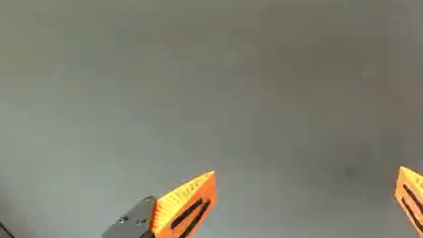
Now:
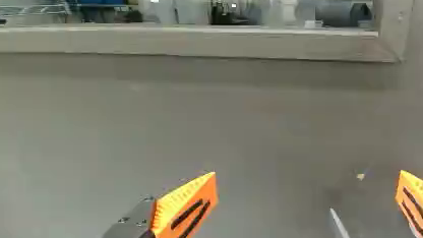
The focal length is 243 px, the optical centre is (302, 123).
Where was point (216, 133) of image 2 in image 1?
[212, 23]
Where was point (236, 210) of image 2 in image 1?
[244, 136]
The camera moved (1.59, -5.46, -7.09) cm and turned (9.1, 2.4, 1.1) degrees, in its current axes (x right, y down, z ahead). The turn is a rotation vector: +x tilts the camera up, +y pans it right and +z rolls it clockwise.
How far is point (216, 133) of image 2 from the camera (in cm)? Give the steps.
Same point in image 1: (212, 23)
Lens distortion: small
Without the rotation = (212, 23) rotated by (-9.1, -2.4, -1.1) degrees = (204, 66)
Disparity in y = 66 - 133 = -67 px
Pixels from centre = 66 - 123 = -57 px
Depth = (focal length * move down - pixels from centre * move ahead) / disparity = (243 * (-5.46) - (-57) * (-7.09)) / (-67) = (-1326.78 - 404.13) / (-67) = -1730.91 / (-67) = 25.8 cm
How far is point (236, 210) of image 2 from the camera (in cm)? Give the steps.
Same point in image 1: (244, 136)
Lens distortion: small
Without the rotation = (244, 136) rotated by (-9.1, -2.4, -1.1) degrees = (232, 177)
Disparity in y = 177 - 210 = -33 px
Pixels from centre = 177 - 123 = 54 px
Depth = (focal length * move down - pixels from centre * move ahead) / disparity = (243 * (-5.46) - 54 * (-7.09)) / (-33) = (-1326.78 - (-382.86)) / (-33) = -943.92 / (-33) = 28.6 cm
